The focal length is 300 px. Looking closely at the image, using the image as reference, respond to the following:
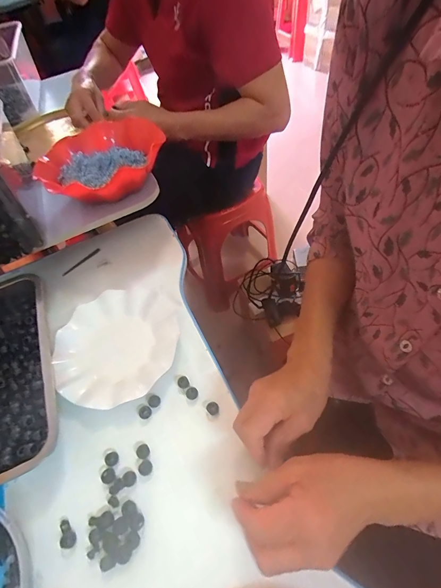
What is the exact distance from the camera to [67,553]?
322 mm

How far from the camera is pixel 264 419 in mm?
309

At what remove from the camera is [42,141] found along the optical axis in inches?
30.37

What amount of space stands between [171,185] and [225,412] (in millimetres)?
586

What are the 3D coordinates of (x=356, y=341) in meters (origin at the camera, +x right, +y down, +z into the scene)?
(0.185, 0.065, 0.415)

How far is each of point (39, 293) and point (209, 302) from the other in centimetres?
76.0

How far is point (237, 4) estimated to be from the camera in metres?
0.592

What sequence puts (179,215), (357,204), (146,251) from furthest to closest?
(179,215) > (146,251) > (357,204)

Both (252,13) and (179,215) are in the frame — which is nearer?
(252,13)

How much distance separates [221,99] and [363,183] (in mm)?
564

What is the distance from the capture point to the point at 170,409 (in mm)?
398

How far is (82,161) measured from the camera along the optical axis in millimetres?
566

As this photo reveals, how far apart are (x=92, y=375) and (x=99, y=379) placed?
0.013 meters

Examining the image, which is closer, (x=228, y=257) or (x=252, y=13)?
(x=252, y=13)

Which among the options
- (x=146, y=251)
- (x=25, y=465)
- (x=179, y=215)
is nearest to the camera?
(x=25, y=465)

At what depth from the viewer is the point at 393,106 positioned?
236 millimetres

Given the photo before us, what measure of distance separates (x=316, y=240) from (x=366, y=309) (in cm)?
12.9

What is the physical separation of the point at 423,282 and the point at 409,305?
3.1 centimetres

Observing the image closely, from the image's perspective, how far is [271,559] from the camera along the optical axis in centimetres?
24.6

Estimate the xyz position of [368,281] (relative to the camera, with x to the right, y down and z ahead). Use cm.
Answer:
(15.6, -1.3, 32.1)

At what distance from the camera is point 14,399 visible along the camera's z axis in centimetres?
39.8

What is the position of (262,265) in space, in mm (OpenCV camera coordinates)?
(127, -87, 915)
